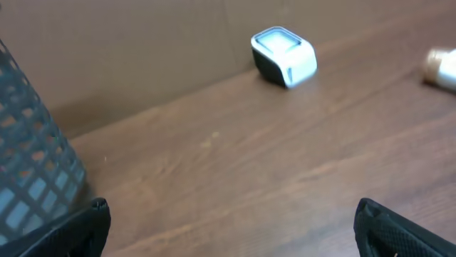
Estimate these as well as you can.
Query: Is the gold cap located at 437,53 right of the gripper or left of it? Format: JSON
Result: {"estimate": "right"}
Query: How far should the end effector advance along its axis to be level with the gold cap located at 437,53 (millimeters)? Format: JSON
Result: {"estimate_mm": 290}
